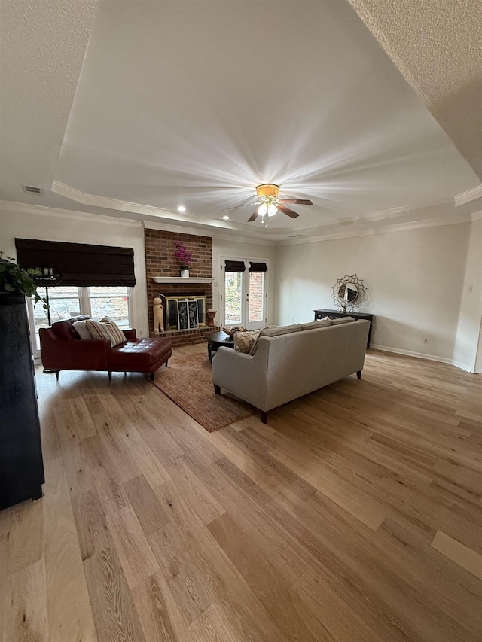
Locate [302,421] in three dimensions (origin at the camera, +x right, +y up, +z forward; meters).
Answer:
(0.61, -1.01, 2.50)

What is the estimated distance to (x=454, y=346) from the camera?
4.30 metres

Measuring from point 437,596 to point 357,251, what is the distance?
5309 millimetres

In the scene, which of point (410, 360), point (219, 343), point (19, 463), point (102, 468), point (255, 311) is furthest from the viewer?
point (255, 311)

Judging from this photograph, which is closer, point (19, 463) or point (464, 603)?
point (464, 603)

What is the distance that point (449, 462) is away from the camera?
1.97 metres

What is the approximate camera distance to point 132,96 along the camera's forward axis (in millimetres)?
1701

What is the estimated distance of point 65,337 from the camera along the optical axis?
127 inches

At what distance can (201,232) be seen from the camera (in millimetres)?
5465

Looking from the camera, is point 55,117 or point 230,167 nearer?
point 55,117

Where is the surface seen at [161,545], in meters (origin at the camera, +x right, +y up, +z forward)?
(-0.42, -1.19, 1.33)

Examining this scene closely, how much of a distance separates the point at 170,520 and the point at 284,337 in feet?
5.20

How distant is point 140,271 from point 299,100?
12.9ft

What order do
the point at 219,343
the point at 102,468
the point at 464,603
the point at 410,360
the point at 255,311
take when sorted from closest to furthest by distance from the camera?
1. the point at 464,603
2. the point at 102,468
3. the point at 219,343
4. the point at 410,360
5. the point at 255,311

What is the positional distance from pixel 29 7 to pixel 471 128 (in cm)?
223

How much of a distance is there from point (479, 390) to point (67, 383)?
17.7 ft

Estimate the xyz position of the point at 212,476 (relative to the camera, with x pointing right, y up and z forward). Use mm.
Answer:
(-208, -1111, 1794)

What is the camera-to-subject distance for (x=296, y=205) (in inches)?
160

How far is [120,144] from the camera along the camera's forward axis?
2.27 meters

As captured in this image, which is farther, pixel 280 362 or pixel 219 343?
pixel 219 343

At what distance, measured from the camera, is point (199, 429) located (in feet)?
7.70

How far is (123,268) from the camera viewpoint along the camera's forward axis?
461 centimetres

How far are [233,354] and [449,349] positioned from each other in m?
4.07
